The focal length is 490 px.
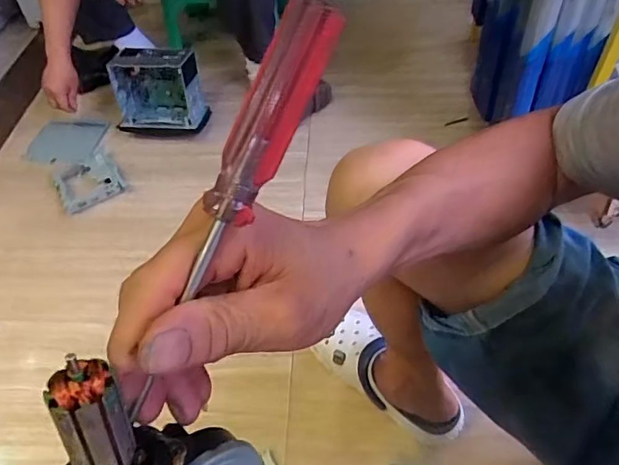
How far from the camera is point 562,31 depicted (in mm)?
744

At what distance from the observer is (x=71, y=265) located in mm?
973

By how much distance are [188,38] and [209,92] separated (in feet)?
1.388

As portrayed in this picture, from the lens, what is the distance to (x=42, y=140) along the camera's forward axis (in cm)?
122.1

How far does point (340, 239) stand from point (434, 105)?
1.058 m

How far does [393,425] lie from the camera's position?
74.1cm

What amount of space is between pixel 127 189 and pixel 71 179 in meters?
0.143

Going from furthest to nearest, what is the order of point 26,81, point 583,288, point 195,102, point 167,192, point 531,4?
point 26,81
point 195,102
point 167,192
point 531,4
point 583,288

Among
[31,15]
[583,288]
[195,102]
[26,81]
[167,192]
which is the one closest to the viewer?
[583,288]

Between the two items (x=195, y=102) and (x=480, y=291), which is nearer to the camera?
(x=480, y=291)

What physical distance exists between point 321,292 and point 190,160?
980mm

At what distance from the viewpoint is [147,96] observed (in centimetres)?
114.3

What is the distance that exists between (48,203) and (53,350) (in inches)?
14.20

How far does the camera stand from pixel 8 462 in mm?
742

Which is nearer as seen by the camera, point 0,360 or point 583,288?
point 583,288

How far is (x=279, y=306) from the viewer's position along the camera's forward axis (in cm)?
19.8

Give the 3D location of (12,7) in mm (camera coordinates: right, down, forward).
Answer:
(-862, -653, 1416)

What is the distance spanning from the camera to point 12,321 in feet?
2.951

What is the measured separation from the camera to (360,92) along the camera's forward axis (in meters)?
1.279

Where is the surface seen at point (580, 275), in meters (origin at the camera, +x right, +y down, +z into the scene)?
(0.225, 0.035, 0.406)

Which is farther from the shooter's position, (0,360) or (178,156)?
(178,156)

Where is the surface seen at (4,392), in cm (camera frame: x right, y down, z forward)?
(-50.8, 26.6, 81.2)

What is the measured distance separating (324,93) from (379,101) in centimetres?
14.4
